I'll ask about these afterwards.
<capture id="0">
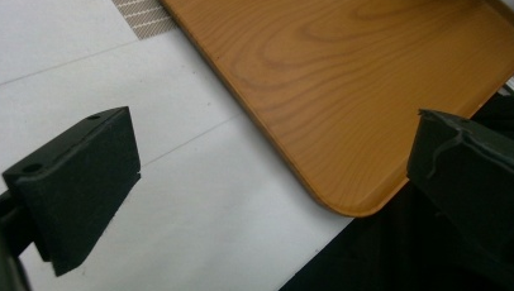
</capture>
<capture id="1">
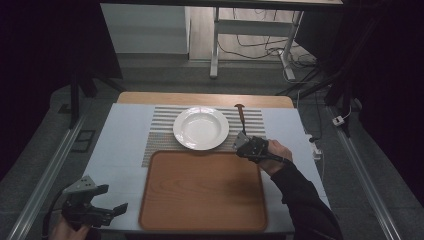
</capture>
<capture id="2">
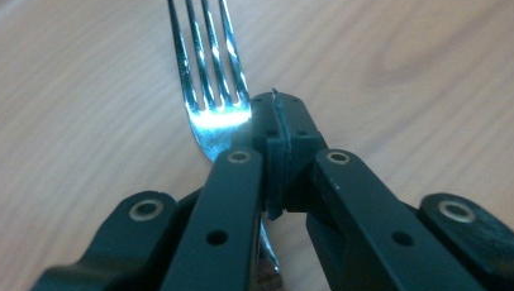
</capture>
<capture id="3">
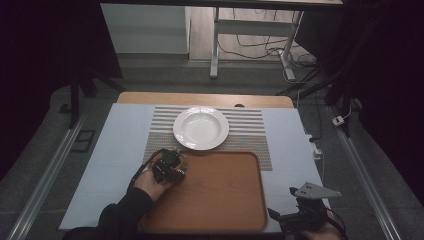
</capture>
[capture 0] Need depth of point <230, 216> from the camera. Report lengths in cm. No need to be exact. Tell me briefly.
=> Judging by eye, point <230, 216> is 17 cm from the camera.
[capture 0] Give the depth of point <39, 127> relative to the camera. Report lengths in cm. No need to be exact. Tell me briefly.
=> The camera depth at point <39, 127> is 16 cm.
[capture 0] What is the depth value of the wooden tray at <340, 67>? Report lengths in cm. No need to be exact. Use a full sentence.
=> In camera coordinates, the wooden tray at <340, 67> has a depth of 24 cm.
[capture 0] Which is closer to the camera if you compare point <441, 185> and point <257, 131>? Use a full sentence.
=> Between point <441, 185> and point <257, 131>, the lens is nearest to point <441, 185>.
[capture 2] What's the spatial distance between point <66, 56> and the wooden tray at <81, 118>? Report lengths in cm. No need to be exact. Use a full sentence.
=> Taking depth into account, point <66, 56> and the wooden tray at <81, 118> are 2 cm apart.
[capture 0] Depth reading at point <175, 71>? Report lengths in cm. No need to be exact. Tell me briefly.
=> The camera sees point <175, 71> at a depth of 20 cm.
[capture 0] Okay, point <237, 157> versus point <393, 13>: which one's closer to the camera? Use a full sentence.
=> Checking point <237, 157> against point <393, 13>, the one with less depth is point <237, 157>.
